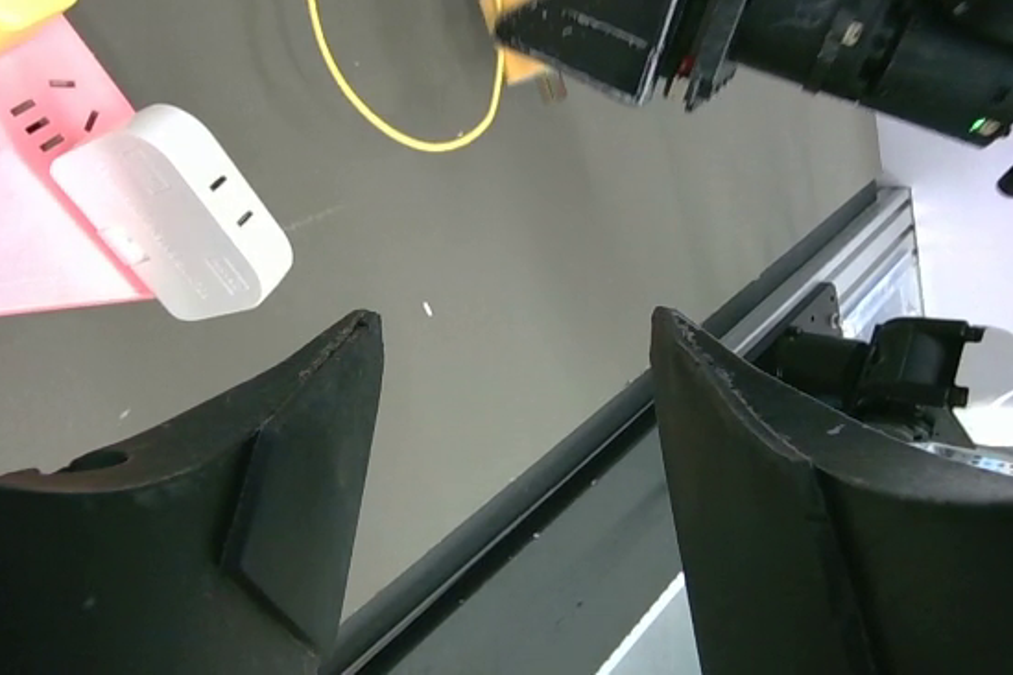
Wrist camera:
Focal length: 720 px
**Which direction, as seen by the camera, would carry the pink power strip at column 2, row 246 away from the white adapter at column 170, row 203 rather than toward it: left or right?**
Left

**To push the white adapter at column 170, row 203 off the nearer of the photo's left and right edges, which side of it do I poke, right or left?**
Right

